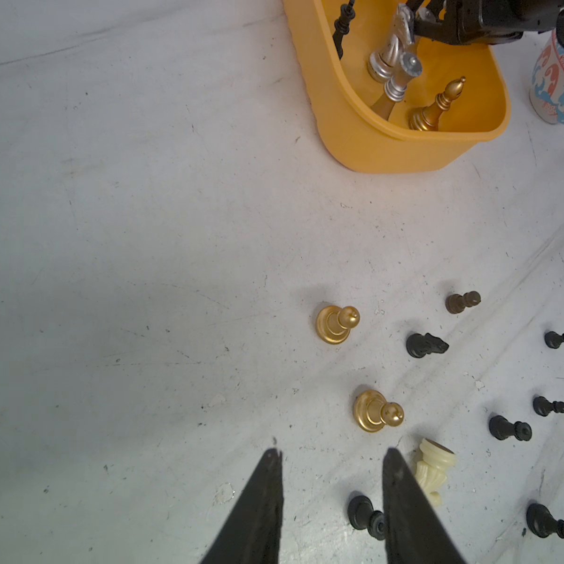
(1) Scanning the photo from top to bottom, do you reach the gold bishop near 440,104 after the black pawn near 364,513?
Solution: no
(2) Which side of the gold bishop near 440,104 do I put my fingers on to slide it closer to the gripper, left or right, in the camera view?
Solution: right
